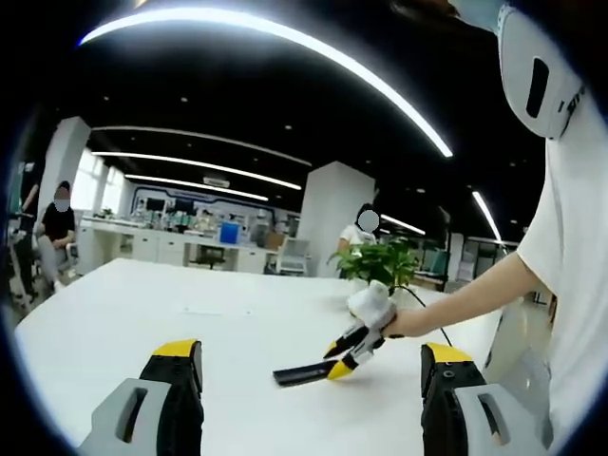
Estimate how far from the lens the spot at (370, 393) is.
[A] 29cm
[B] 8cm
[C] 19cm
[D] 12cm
A
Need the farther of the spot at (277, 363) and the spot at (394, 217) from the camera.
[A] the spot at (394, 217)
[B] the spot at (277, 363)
A
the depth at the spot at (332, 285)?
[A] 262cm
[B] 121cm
B
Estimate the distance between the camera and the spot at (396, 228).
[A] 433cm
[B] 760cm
A
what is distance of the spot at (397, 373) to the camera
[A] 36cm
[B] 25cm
A
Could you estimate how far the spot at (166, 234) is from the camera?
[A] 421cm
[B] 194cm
B
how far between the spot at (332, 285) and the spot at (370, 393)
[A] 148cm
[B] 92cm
B
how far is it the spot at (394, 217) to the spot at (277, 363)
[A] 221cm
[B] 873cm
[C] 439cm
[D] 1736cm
C
